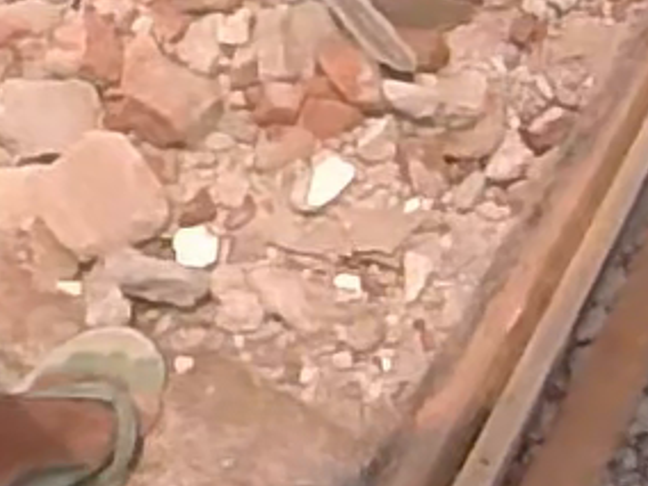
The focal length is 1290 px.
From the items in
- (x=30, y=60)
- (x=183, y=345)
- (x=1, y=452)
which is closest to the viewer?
(x=1, y=452)

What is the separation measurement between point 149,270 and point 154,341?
0.061m

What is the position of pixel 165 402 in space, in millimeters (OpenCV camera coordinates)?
(-129, 131, 1091)

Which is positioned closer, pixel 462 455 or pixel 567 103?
pixel 462 455

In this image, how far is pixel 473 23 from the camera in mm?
1231

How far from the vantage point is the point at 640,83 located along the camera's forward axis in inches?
43.15

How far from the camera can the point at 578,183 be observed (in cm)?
107.0

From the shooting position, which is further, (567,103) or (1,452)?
(567,103)

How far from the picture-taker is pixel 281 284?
1.144 meters

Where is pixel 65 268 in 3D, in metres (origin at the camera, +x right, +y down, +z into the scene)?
(-0.228, 0.021, 1.183)

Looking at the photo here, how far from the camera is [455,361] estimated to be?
3.364 feet

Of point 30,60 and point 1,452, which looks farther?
point 30,60

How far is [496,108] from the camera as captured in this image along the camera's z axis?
1.190m

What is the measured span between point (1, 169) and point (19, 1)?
215 mm

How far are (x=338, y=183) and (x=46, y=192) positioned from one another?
270mm

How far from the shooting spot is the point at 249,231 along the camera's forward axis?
1177 mm

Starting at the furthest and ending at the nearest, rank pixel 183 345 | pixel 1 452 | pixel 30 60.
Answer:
1. pixel 30 60
2. pixel 183 345
3. pixel 1 452

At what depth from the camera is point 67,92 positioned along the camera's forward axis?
126.0cm

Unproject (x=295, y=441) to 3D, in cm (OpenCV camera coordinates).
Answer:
(-2.2, 15.8, 104.9)

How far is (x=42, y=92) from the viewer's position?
1269mm

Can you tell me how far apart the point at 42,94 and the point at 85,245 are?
176 millimetres

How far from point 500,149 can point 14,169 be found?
45.2 cm

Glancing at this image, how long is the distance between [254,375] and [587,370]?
0.279 metres
